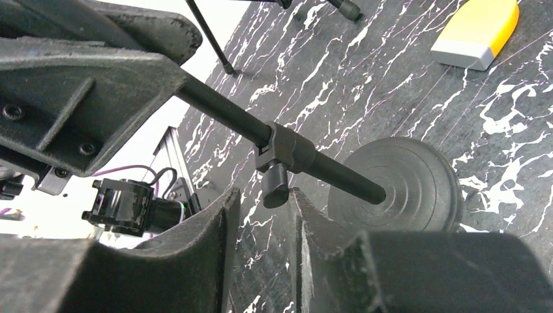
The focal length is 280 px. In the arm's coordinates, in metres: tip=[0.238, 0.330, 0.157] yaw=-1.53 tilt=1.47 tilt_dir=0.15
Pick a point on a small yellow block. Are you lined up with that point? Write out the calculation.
Small yellow block: at (471, 40)
Going straight down, the gripper lands at: (389, 241)
Gap right in the image ≈ 0.111 m
Gap up in the image ≈ 0.126 m
Image right, in the arm's axes = (cos(yaw), sin(yaw)) = (cos(-1.53), sin(-1.53)) = (0.041, -0.999)
Image up, in the arm's axes = (-sin(yaw), cos(yaw)) = (0.999, 0.041)
Move = gap right × image right + gap up × image up = 0.111 × (0.041, -0.999) + 0.126 × (0.999, 0.041) = (0.130, -0.106) m
Goal = tip + move = (0.238, 0.330) + (0.130, -0.106) = (0.368, 0.224) m
Length of the move = √(0.130² + (-0.106)²) = 0.168 m
Lined up (within 0.02 m)? 0.168 ≥ 0.02, so no
